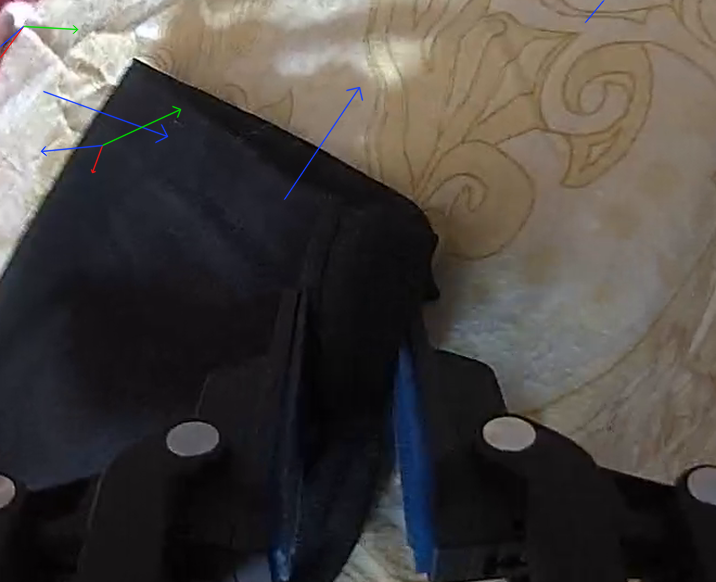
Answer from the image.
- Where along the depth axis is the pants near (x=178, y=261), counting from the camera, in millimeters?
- 171mm
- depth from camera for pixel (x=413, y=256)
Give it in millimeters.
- 128mm
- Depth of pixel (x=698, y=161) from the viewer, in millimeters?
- 111mm
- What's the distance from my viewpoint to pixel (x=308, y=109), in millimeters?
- 169mm
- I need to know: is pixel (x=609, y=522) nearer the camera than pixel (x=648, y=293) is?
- yes
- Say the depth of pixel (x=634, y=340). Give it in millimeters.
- 116mm
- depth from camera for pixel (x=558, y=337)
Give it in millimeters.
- 118mm
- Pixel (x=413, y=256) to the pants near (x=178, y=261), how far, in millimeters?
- 72mm
